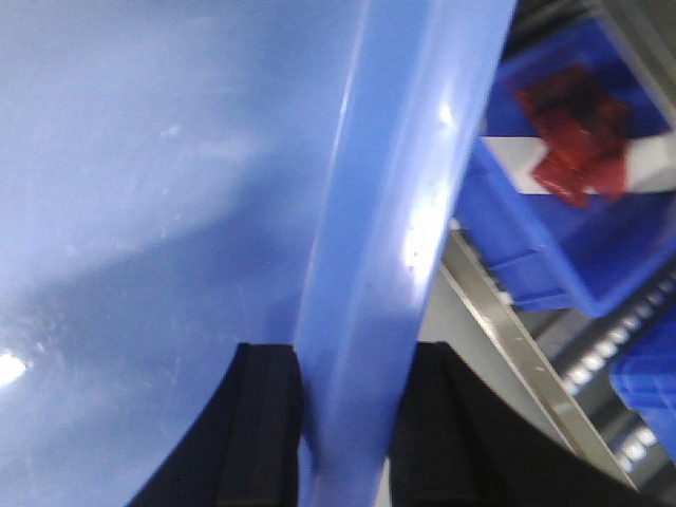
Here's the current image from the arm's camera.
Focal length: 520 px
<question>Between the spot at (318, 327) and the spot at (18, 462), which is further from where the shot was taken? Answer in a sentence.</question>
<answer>Of the spot at (18, 462) and the spot at (318, 327), the one with the larger depth is the spot at (18, 462).</answer>
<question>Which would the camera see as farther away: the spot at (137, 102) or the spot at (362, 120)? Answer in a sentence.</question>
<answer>Looking at the spot at (137, 102) and the spot at (362, 120), the one further back is the spot at (137, 102).</answer>
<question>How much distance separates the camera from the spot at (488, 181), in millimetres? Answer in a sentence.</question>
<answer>The camera's distance to the spot at (488, 181) comes out to 615 mm.</answer>
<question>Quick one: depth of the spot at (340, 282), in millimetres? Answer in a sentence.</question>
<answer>The image puts the spot at (340, 282) at a depth of 114 mm.</answer>
